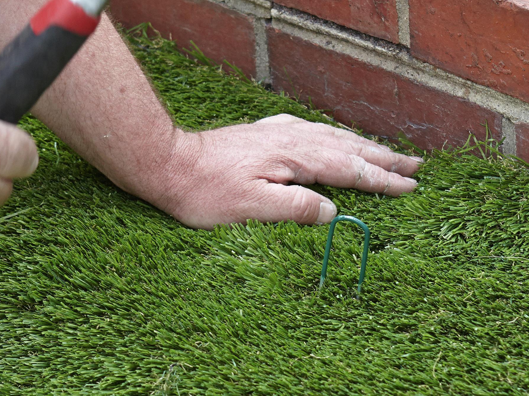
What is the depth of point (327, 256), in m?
1.832
